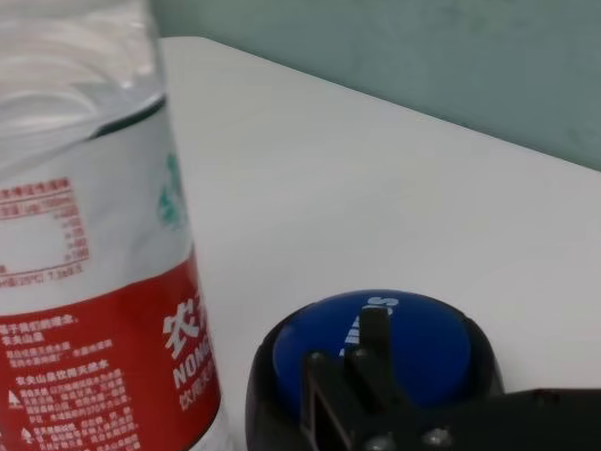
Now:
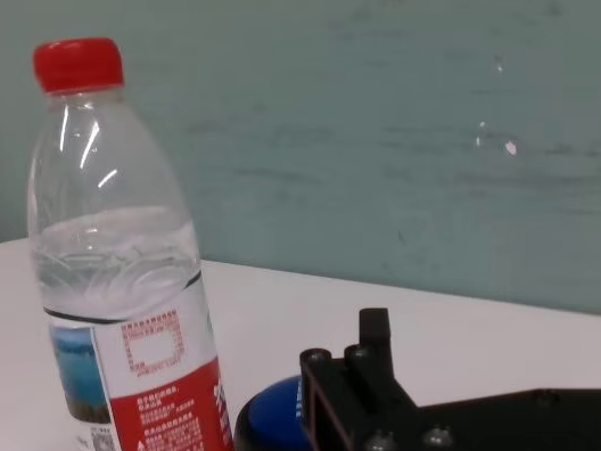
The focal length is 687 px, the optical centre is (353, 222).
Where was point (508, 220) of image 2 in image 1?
out of view
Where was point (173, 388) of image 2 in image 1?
[67, 318]
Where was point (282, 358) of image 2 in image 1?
[389, 241]
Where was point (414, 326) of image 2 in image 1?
[591, 233]
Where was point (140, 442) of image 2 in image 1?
[11, 393]
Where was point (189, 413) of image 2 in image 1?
[101, 362]
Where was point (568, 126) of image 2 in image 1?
out of view
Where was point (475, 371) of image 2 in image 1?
out of view
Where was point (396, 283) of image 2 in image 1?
[583, 160]
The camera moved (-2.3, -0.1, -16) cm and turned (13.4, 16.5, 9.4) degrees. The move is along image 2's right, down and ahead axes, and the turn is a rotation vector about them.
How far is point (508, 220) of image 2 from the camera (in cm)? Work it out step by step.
Same point in image 1: out of view, so can't triangulate
Estimated depth ≈ 52.5 cm
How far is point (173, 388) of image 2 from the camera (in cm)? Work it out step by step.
Same point in image 1: (67, 318)
Lens distortion: small
Corrected for the turn = (67, 318) rotated by (-13.4, -16.5, -9.4) degrees = (-201, 608)
Parallax in x = -201 - 173 = -374 px
Pixels from centre = -201 - 353 = -554 px
Depth = (focal length × move right - pixels from centre × move ahead) / parallax = (687 × (-2.3) - (-554) × (-16)) / (-374) = (-1580.1 - 8864) / (-374) = -10444.1 / (-374) = 27.9 cm
